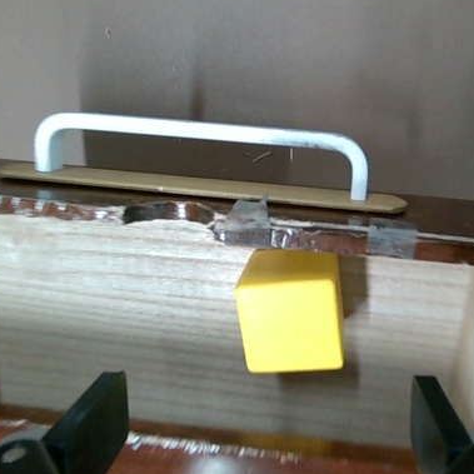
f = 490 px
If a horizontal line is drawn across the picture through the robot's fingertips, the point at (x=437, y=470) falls below it.
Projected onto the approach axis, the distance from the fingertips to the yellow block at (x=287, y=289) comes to 2.9 inches.
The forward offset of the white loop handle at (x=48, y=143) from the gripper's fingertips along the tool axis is 3.5 inches.
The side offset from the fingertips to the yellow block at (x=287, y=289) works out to 0.1 inches to the right.
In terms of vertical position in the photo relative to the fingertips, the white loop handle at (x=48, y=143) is further up.
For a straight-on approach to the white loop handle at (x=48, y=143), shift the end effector 4.6 inches to the left and 3.3 inches up.
